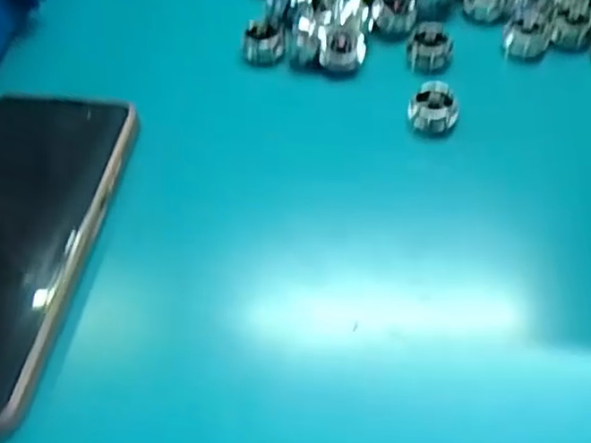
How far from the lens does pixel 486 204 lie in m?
0.47

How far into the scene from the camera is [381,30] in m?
0.38

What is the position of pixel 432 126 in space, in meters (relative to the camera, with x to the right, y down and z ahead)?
(0.071, -0.049, 0.333)

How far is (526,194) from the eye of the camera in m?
0.46

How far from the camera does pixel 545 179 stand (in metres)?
0.44

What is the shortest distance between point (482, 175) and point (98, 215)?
0.27 m

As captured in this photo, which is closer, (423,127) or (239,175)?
(423,127)

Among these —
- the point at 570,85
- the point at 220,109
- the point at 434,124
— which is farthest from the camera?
the point at 220,109

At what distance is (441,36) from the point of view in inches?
14.29

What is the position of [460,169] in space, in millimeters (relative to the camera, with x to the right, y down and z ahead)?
(118, -37, 463)

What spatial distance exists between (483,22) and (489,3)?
1.2 cm

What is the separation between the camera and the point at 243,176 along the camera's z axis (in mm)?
473

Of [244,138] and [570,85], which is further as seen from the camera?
[244,138]

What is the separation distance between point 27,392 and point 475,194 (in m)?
0.33

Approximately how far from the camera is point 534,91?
0.39m

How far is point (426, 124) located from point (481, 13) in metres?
0.10

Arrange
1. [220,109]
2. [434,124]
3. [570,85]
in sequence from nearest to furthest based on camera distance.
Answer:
[434,124], [570,85], [220,109]

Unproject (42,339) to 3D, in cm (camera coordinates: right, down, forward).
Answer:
(-10.3, 4.8, 27.7)

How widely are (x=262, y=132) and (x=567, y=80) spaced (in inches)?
7.94

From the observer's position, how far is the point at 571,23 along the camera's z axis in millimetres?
364

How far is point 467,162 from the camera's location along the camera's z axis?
45.8cm

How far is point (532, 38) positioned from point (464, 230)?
0.567 feet

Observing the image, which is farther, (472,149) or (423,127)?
(472,149)
